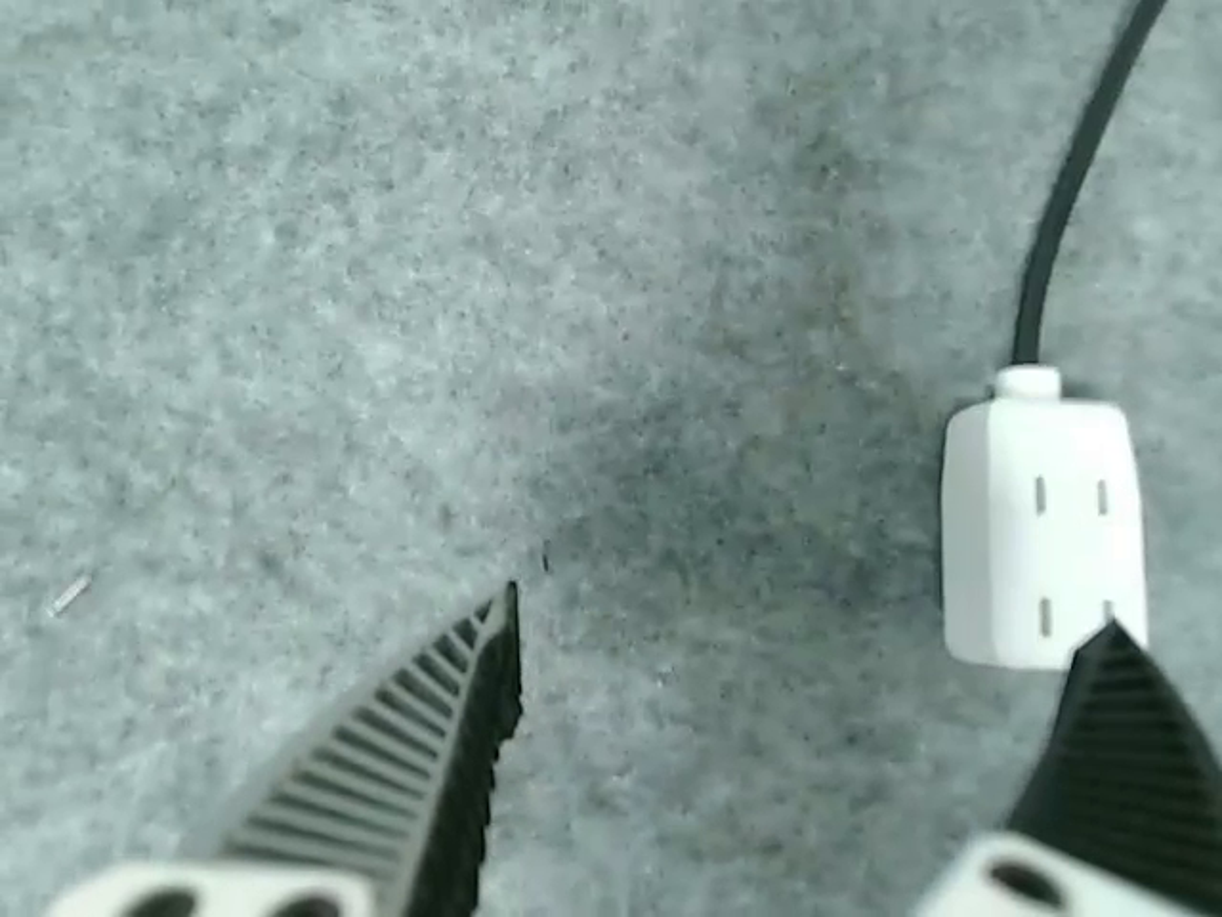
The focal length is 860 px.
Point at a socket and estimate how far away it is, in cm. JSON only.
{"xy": [1041, 553], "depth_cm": 15.4}
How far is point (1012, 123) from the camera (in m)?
0.18
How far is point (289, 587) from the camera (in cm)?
16.1
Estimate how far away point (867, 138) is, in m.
0.17
